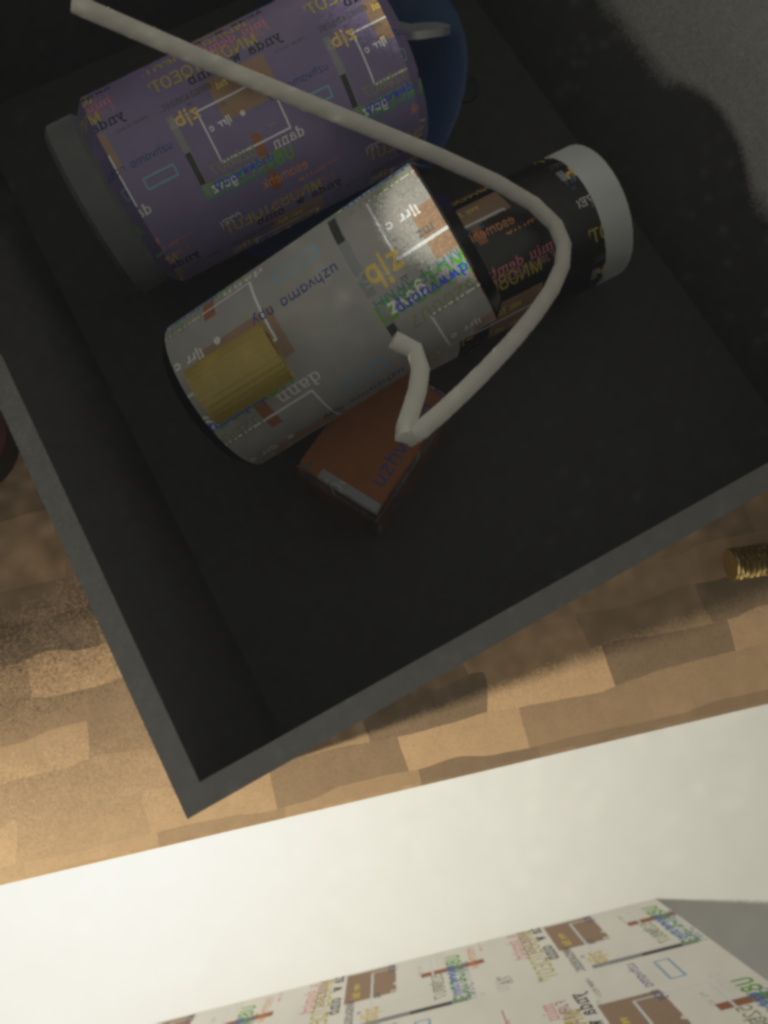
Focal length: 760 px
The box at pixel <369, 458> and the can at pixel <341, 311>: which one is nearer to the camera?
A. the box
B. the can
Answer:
B
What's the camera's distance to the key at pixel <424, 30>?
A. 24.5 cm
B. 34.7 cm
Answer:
B
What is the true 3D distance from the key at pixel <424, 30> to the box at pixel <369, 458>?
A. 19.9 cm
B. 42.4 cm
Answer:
A
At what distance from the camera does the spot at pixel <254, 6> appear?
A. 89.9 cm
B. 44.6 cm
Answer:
B
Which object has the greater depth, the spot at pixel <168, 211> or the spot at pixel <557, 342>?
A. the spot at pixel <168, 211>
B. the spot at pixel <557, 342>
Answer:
B
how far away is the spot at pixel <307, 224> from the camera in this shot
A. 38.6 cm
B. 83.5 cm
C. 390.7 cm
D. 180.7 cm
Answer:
A
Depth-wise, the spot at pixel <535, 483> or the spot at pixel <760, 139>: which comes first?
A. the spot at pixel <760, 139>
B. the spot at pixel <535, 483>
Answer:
A
